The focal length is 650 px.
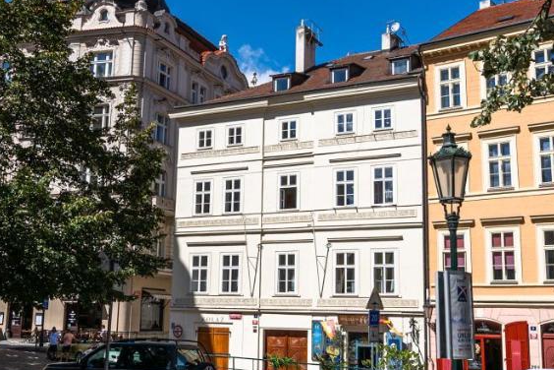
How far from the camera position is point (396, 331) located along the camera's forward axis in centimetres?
2706

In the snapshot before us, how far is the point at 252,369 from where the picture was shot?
29.0 m

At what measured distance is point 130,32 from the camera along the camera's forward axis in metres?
44.6

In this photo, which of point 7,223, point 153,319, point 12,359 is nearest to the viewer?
point 7,223

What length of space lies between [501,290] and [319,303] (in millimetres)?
7637

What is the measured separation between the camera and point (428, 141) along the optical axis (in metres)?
28.4

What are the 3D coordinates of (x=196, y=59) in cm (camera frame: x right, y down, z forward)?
(-619, -962, 5038)

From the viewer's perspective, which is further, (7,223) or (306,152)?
(306,152)

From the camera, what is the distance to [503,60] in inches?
292

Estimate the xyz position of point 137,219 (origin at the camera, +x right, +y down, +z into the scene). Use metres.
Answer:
(-3.35, 0.84, 15.50)

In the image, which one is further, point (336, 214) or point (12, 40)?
point (336, 214)

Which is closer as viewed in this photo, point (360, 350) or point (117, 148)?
point (117, 148)

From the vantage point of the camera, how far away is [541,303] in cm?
2480

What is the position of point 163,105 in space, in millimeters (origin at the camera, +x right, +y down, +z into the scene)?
(-8082, -5592, 46315)

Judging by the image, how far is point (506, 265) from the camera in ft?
85.3

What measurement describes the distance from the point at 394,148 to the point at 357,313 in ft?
24.2

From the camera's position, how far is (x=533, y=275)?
25260mm

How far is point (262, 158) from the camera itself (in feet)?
104

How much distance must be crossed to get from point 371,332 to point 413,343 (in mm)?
7058

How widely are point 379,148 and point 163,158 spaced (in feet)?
48.2

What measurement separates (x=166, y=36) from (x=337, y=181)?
22.5 metres

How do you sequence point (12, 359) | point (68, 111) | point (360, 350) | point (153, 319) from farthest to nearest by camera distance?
point (153, 319) → point (12, 359) → point (360, 350) → point (68, 111)

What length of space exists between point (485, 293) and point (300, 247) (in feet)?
27.4
